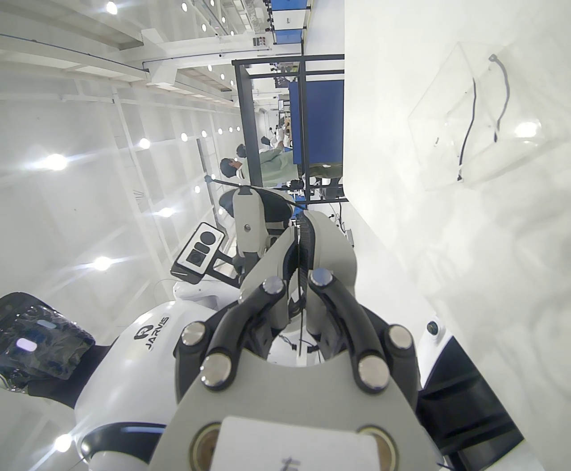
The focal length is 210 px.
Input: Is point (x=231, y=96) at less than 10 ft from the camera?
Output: No.
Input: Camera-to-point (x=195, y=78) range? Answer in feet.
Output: I'd estimate 18.3 ft.
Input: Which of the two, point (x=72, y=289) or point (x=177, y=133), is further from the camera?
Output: Point (x=177, y=133) is further.
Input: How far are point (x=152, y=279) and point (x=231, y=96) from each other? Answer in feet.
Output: They're about 18.7 ft apart.
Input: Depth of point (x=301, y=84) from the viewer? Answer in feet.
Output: 3.9 ft or so.
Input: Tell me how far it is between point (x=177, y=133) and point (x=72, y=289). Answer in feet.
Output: It's about 12.9 ft.
